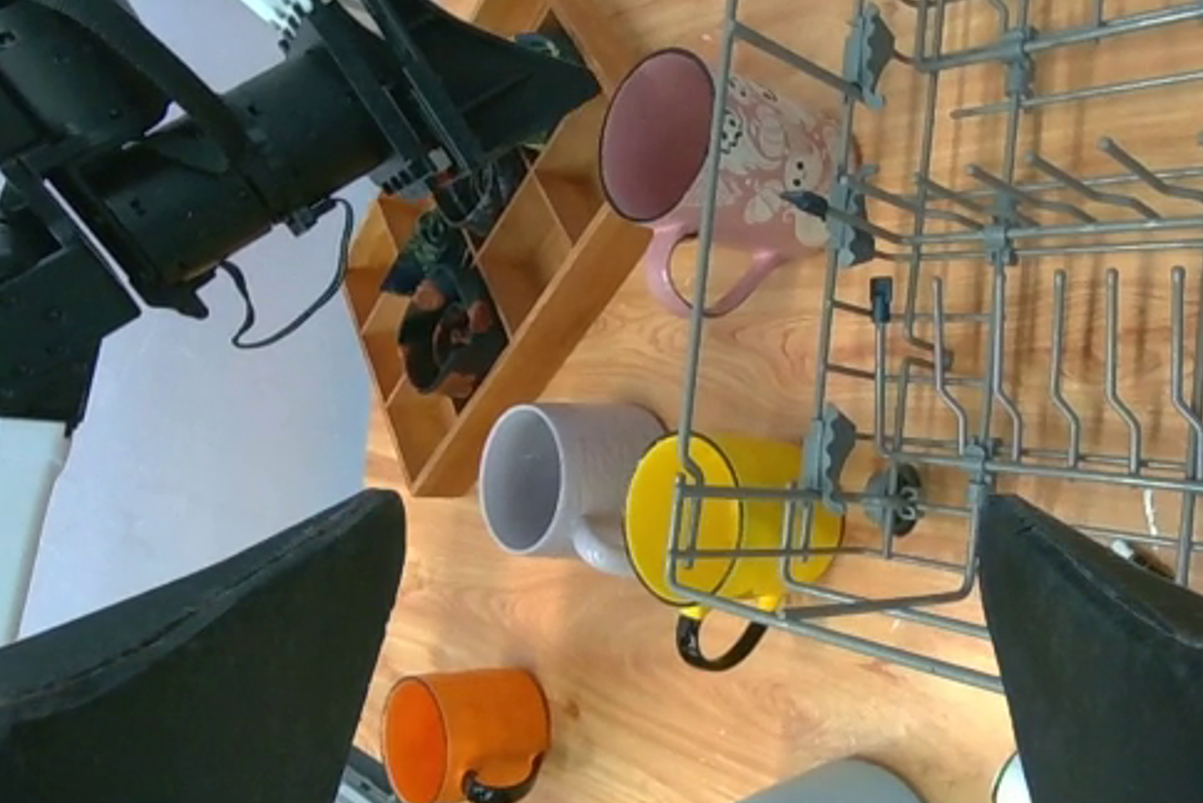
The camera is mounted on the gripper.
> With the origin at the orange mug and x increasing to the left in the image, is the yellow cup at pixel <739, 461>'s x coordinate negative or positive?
negative
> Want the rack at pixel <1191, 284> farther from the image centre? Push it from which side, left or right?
left
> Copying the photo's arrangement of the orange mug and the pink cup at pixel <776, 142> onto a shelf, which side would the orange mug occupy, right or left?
left
